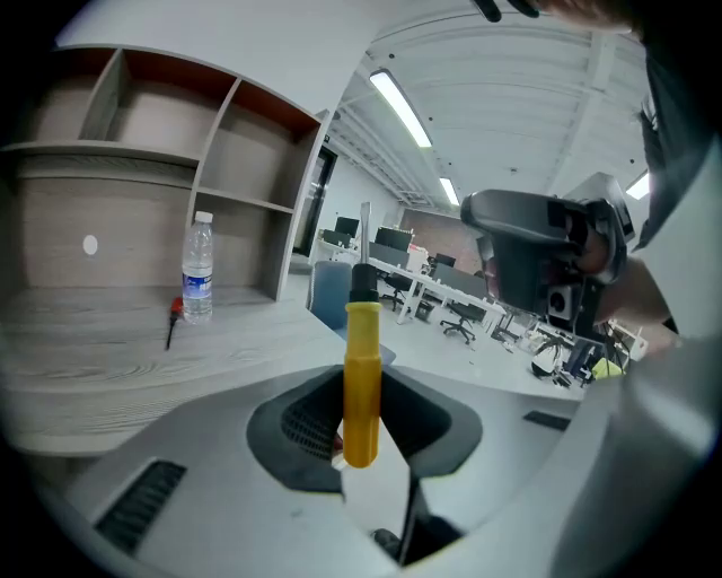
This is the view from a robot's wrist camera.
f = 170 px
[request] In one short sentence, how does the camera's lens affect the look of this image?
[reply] The wide fisheye lens bends straight lines and leaves the corners dark.
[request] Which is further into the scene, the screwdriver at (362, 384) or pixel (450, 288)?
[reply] pixel (450, 288)
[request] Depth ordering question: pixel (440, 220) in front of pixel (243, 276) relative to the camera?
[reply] No
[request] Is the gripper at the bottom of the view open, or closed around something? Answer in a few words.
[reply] Closed around something
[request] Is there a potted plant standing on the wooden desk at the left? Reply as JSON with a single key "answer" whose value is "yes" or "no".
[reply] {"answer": "no"}
